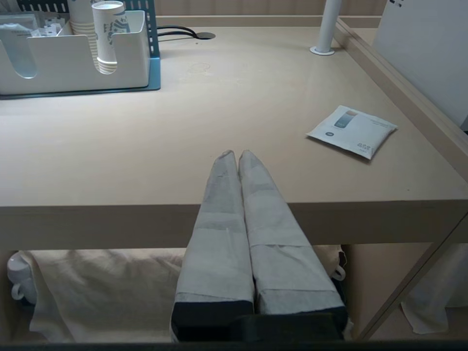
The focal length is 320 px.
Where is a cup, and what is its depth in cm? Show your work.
Position in the image: (108, 15)
Endpoints: (96, 33), (130, 28)
Span in pixels = √((130 - 96)² + (33 - 28)²) = 34 px
Actual span ≈ 5.7 cm
Distance from the camera = focal length · actual span / span in pixels = 320 · 5.7 / 34 = 53.6 cm
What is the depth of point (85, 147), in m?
0.47
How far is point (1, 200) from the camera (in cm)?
38.7
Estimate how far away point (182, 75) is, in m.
0.65
